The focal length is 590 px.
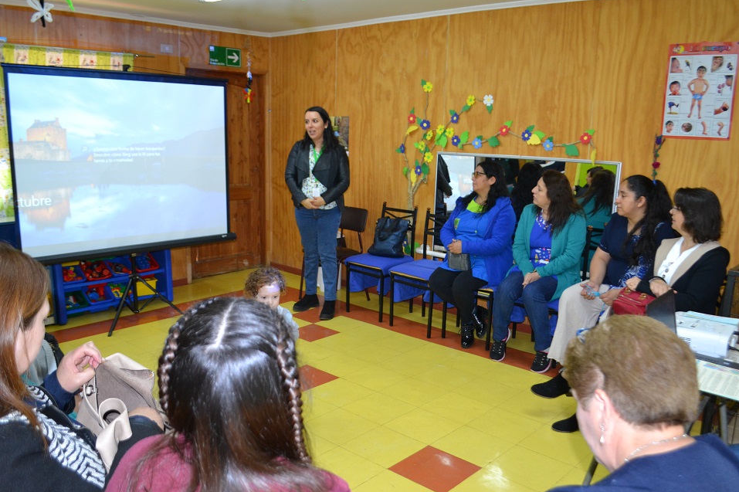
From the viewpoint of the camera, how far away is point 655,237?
3.56 m

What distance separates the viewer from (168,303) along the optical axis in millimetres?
4999

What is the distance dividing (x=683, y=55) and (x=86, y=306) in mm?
4887

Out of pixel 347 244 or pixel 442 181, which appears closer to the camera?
pixel 442 181

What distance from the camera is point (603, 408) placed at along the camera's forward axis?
1203mm

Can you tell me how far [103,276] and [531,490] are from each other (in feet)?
12.6

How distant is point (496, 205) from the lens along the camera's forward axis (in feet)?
14.3

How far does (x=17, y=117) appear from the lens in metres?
3.95

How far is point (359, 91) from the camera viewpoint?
578 centimetres

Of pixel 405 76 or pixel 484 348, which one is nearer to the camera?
pixel 484 348

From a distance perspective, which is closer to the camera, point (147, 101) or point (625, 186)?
point (625, 186)

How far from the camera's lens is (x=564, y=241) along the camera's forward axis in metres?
3.99

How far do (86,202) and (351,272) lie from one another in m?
2.19

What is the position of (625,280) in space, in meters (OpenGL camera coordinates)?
(1.57, -0.21, -3.62)

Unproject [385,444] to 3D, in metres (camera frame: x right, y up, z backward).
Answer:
(0.08, -1.01, -3.02)

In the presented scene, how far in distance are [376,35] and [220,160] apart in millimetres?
1889

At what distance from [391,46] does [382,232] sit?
1751 mm

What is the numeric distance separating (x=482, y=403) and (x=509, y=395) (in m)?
0.22

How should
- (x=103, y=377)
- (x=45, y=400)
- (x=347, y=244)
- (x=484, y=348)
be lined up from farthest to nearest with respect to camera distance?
(x=347, y=244) > (x=484, y=348) > (x=103, y=377) > (x=45, y=400)

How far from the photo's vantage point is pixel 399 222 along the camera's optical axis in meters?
5.13

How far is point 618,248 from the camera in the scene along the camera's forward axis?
147 inches

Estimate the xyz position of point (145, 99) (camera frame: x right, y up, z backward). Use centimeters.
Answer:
(-171, 112, -453)

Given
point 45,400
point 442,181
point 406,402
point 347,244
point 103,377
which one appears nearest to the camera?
point 45,400
